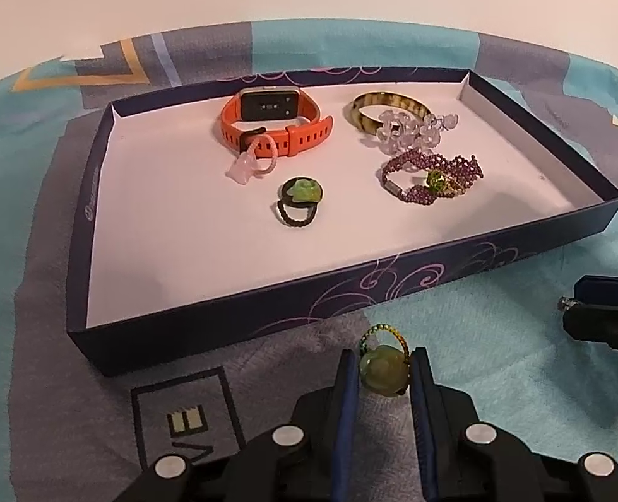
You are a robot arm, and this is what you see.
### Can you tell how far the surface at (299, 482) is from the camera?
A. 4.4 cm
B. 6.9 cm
B. 6.9 cm

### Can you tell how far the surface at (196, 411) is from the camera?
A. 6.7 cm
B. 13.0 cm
B. 13.0 cm

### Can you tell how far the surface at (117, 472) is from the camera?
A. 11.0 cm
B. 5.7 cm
A. 11.0 cm

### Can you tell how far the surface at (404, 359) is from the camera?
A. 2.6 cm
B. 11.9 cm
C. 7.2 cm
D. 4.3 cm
B. 11.9 cm

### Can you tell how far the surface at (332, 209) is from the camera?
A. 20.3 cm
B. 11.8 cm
A. 20.3 cm

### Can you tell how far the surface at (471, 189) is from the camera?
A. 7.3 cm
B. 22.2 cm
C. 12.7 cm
B. 22.2 cm

